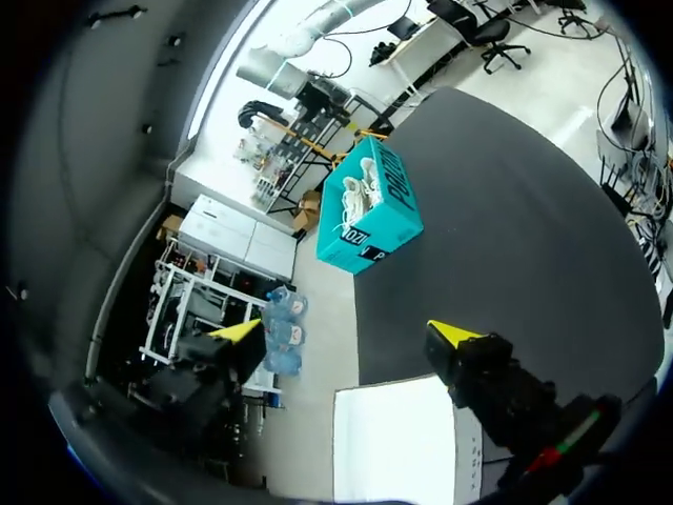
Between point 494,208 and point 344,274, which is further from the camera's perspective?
point 344,274

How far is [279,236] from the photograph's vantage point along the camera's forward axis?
3.54 metres

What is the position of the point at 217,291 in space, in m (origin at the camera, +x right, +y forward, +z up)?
(-1.647, 2.567, -0.592)

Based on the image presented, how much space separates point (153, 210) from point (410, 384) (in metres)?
4.13

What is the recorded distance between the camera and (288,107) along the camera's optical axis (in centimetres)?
265.0

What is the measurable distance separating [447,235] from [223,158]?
12.848ft

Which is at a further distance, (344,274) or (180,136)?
(180,136)

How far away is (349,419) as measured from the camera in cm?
36.5

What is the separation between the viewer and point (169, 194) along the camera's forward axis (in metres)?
2.93

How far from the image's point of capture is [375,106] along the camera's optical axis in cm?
271.5

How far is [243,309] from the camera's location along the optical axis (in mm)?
2638

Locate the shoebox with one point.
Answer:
(368, 209)

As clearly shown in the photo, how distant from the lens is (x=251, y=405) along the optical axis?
2626mm

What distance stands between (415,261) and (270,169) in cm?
341.4

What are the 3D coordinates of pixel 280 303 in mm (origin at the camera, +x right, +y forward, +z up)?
(-683, 2358, -628)

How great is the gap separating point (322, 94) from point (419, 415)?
750 millimetres

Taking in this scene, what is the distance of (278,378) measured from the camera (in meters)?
2.43

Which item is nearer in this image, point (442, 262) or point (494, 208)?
point (494, 208)
